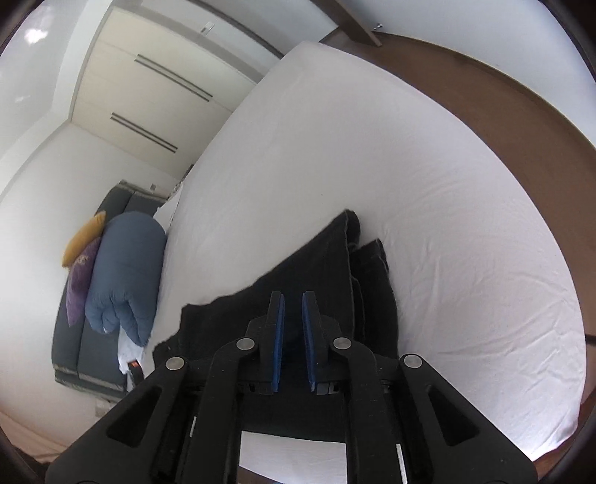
- closer one (pixel column 159, row 275, pixel column 111, row 353): pixel column 159, row 275
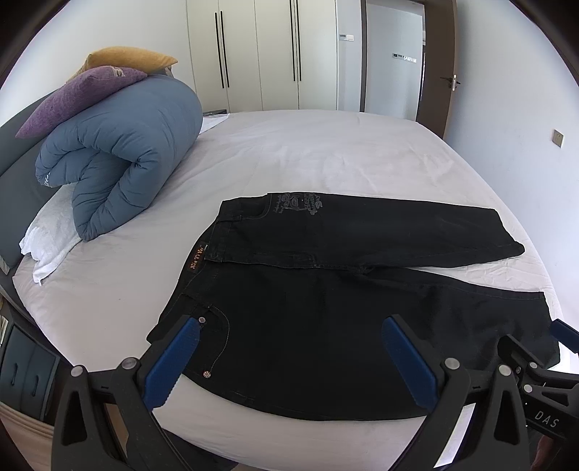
- closer one (pixel column 346, row 189, pixel column 289, row 171): pixel column 346, row 189
